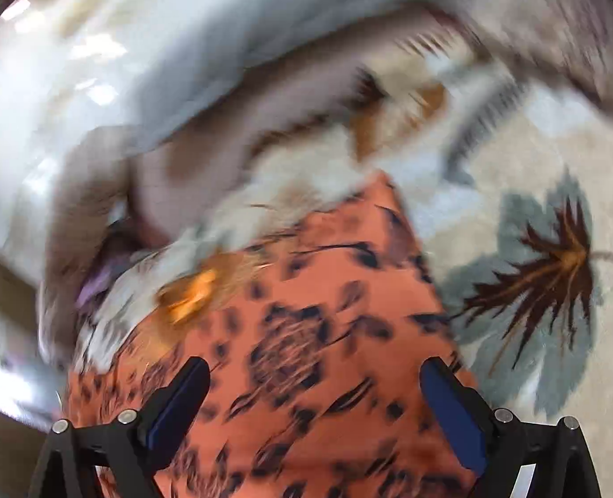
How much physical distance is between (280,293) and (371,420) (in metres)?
0.118

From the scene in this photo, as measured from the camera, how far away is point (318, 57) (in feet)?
1.023

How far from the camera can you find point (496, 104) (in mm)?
207

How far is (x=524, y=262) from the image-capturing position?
124 mm

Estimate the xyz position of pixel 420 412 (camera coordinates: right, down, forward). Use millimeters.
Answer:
(55, 77, 105)

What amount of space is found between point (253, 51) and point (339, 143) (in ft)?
0.553

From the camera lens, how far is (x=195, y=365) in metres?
0.098

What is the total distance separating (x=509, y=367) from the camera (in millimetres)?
101

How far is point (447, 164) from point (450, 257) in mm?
98

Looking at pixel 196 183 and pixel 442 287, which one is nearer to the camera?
pixel 442 287

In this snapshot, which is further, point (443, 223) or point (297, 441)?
point (443, 223)

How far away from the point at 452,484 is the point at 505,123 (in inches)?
11.06

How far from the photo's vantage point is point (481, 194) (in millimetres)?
166

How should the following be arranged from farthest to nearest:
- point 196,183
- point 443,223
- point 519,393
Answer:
point 196,183
point 443,223
point 519,393

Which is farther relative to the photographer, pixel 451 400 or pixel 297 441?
pixel 297 441

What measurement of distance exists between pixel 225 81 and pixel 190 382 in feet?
1.137

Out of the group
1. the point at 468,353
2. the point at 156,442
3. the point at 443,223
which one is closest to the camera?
the point at 156,442

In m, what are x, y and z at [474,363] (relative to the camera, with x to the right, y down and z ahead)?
(0.089, 0.058, 0.115)

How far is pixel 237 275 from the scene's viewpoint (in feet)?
0.840

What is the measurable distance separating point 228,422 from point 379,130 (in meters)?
0.317

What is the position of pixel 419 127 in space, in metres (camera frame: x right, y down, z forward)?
(0.121, -0.136, 0.259)

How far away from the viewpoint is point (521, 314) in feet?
0.366

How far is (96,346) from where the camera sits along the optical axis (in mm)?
451
